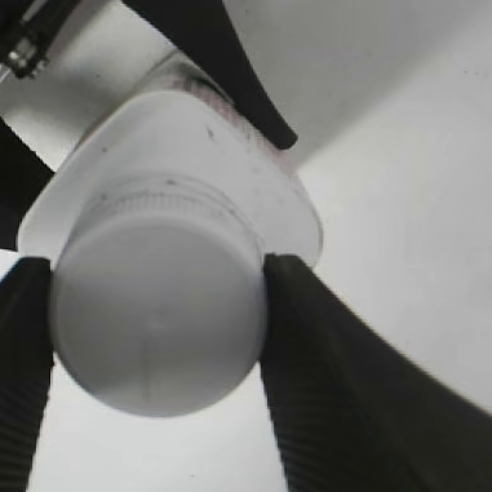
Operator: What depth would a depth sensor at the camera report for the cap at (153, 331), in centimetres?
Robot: 10.8
